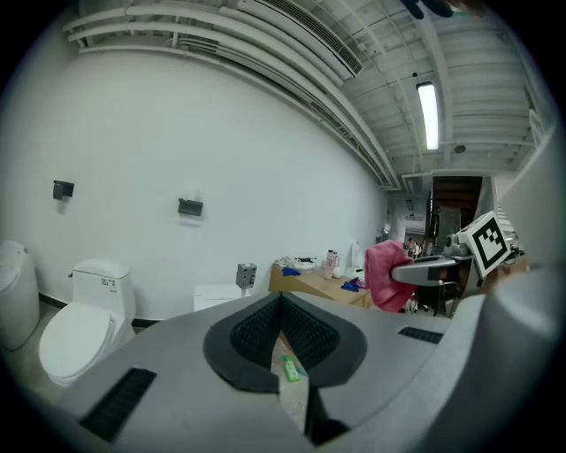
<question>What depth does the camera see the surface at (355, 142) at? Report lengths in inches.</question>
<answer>It's 72.2 inches away.</answer>
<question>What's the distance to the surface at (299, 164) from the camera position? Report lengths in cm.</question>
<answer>It's 138.4 centimetres away.</answer>
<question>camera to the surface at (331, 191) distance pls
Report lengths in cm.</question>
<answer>Somewhere near 172.7 centimetres.</answer>
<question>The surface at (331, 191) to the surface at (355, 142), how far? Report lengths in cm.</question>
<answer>Looks like 110.1 centimetres.</answer>
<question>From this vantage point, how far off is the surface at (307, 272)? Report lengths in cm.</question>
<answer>122.4 centimetres from the camera.</answer>
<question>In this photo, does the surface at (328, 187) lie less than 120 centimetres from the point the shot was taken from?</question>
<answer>No.</answer>
